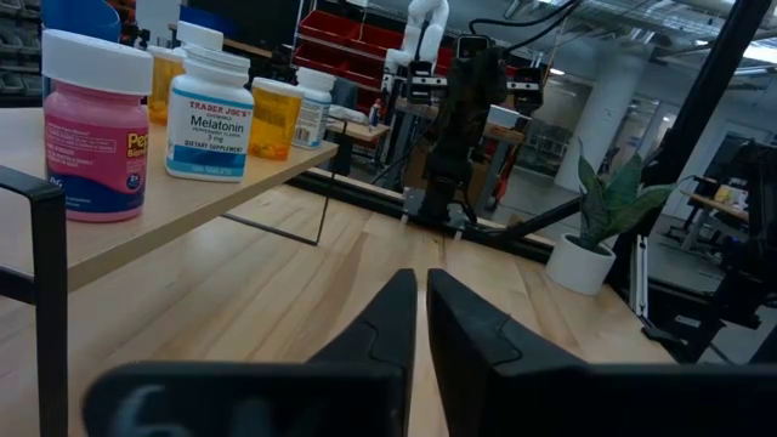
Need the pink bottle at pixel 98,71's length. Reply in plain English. It's about 7.7 centimeters long.
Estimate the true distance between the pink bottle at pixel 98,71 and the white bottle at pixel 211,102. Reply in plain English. About 8.1 centimeters apart.
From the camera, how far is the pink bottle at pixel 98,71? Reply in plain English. Roughly 16.0 centimeters.
